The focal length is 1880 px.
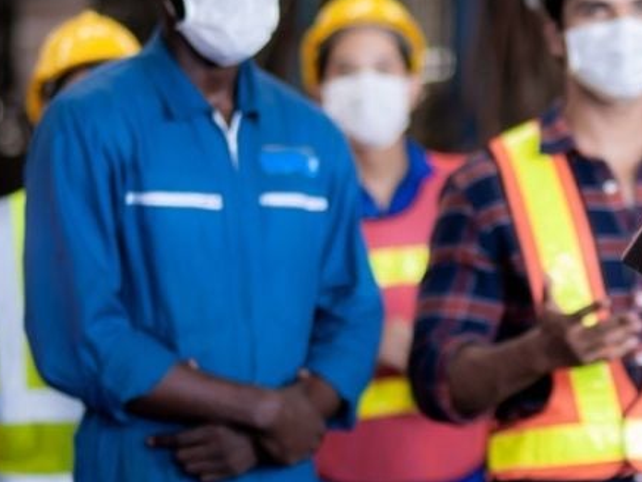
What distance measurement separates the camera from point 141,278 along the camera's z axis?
12.0 feet

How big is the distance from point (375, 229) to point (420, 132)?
453 centimetres

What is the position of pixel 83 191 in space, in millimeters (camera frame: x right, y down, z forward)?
(-451, -94, 3657)

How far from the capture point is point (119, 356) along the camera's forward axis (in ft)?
11.5

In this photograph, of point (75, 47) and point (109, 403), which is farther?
point (75, 47)

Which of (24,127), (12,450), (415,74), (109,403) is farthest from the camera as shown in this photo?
(24,127)

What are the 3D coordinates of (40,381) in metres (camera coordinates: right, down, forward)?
(-0.65, 0.33, 4.50)

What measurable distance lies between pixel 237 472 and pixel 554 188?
2.86 ft

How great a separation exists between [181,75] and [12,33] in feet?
29.1

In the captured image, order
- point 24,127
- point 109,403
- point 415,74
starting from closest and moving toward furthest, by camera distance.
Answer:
1. point 109,403
2. point 415,74
3. point 24,127

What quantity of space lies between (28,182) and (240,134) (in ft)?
1.39

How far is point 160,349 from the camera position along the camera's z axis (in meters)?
3.56

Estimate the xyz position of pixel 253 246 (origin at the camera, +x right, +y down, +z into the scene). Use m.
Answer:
(-0.13, 0.01, 3.71)

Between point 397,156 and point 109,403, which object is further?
point 397,156

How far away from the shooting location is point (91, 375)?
11.6 feet

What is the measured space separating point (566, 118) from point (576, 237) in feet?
1.13

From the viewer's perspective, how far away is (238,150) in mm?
3805

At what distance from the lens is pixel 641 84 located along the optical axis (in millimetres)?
3928

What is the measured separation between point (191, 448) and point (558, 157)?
98 cm

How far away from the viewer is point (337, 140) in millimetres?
3971

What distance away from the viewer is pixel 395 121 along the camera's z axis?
5159 mm

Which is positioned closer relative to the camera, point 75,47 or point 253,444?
point 253,444

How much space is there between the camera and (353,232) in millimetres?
3963
